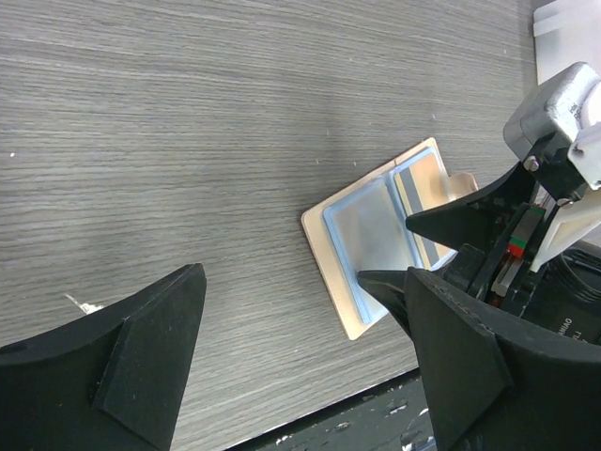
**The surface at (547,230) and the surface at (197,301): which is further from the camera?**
the surface at (547,230)

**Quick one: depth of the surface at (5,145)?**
189 mm

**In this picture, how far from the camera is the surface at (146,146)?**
223 mm

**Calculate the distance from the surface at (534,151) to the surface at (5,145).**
228 mm

